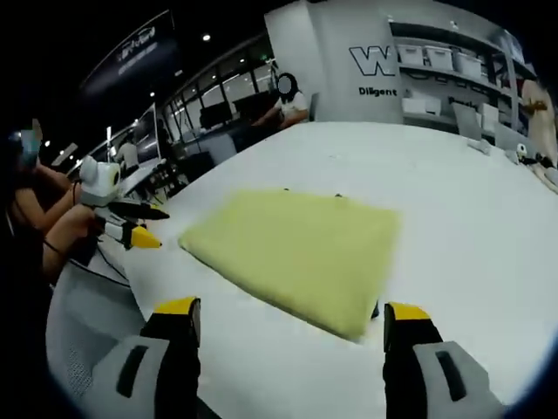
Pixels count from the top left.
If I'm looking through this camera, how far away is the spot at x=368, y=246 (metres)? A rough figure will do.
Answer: 0.24 m
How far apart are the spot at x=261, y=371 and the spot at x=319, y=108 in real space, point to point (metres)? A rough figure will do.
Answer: 2.50 m
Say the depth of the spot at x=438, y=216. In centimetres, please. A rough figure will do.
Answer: 24 cm
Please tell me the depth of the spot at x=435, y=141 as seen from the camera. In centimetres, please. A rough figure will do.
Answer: 52 cm
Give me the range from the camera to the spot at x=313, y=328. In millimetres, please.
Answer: 168 mm
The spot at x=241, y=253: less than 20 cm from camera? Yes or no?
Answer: no
